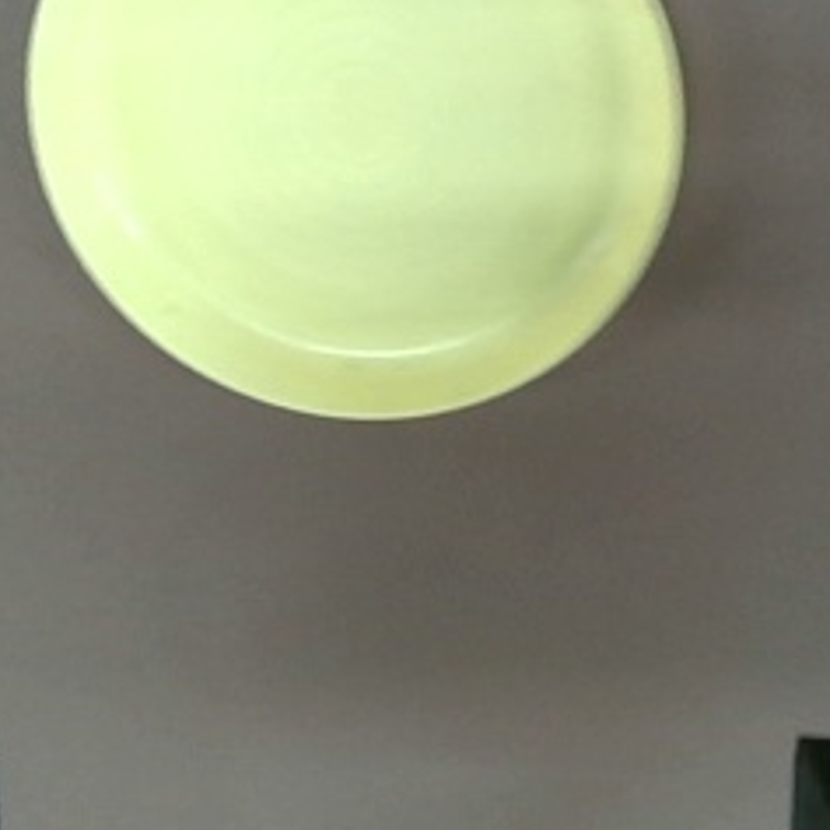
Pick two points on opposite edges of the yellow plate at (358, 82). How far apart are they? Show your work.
Real size: about 19.2 cm
Edge pixels: (29, 105), (681, 105)
Apparent size = 681 - 29 = 652 px
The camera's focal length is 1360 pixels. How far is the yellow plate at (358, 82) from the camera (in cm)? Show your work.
Distance from the camera = focal length * real size / apparent size = 1360 * 19.2 / 652 = 40.0 cm
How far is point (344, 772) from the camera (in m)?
0.502
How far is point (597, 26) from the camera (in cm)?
38.6
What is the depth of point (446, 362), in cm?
42.7
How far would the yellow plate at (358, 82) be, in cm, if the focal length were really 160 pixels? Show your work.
Distance from the camera = focal length * real size / apparent size = 160 * 19.2 / 652 = 4.7 cm
